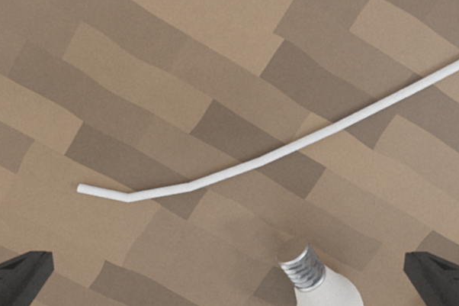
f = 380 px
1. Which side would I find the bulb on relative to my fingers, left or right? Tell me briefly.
Right, that's it.
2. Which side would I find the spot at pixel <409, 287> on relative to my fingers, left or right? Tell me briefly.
Right, that's it.
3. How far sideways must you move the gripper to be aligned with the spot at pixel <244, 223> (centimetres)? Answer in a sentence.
It's 0.7cm to the right.
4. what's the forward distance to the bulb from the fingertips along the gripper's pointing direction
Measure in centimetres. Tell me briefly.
5.7cm.
